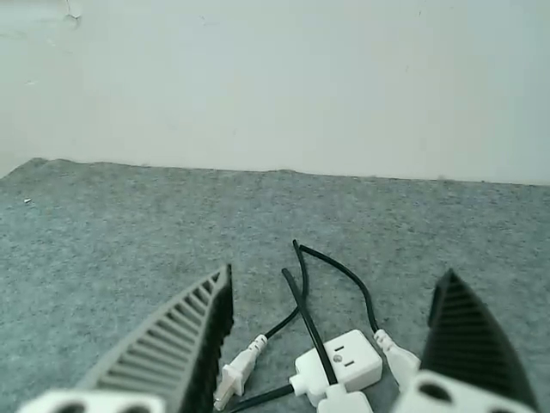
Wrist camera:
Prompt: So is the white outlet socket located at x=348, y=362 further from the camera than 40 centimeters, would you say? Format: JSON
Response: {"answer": false}

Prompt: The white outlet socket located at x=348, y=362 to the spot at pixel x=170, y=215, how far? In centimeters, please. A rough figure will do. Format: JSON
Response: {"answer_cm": 26}

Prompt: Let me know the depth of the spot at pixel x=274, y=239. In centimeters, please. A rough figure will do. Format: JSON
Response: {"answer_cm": 38}

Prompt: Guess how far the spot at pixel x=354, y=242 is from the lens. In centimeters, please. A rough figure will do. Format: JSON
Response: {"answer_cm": 37}

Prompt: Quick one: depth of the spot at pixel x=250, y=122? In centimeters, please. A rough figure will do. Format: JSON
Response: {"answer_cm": 47}

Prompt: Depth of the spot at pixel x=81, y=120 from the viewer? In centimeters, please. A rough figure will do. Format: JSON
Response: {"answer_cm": 51}

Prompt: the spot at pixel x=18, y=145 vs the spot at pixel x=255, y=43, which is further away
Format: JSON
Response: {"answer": "spot at pixel x=18, y=145"}

